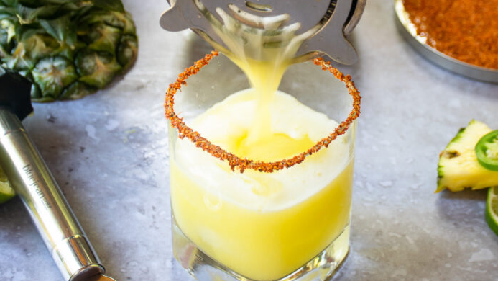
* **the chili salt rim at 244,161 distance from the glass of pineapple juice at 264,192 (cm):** 2.5
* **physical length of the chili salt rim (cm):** 7.7
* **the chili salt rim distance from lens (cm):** 49.6
